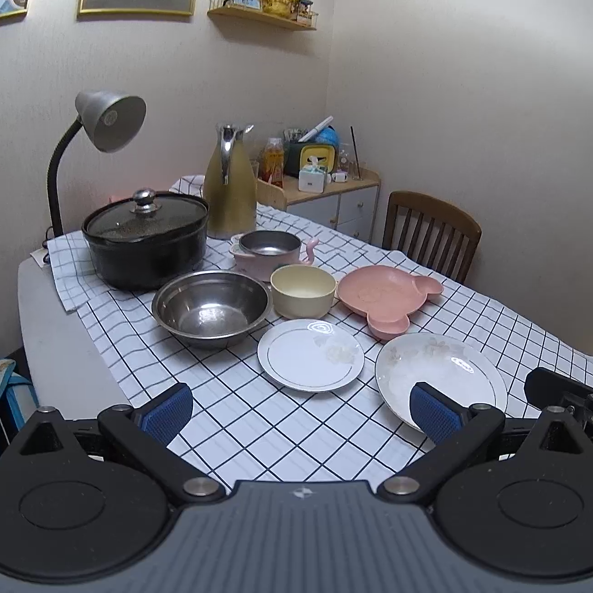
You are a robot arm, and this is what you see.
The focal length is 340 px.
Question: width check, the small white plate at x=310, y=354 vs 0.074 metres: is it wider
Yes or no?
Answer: yes

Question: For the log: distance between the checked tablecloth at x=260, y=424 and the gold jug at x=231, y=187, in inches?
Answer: 22.4 inches

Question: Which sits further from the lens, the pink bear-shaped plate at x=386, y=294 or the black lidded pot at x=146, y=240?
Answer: the pink bear-shaped plate

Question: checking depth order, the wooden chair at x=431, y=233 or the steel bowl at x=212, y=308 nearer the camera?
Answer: the steel bowl

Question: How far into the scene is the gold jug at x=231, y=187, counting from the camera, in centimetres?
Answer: 75.9 centimetres

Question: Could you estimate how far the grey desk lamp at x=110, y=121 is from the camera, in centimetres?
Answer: 55.2 centimetres

